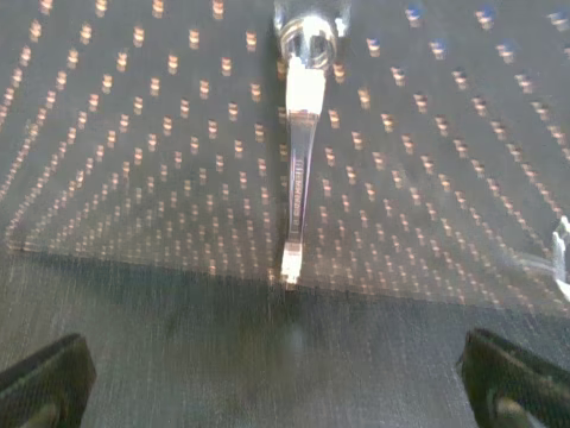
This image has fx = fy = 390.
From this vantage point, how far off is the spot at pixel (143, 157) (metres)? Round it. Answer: 0.23 metres
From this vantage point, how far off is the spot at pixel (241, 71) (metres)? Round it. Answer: 0.18 metres
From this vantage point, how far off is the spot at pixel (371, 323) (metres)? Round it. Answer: 0.32 metres
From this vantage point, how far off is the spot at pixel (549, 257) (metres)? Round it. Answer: 0.26 metres
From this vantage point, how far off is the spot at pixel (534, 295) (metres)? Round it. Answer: 0.30 metres
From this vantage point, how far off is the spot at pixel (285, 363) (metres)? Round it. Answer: 0.30 metres
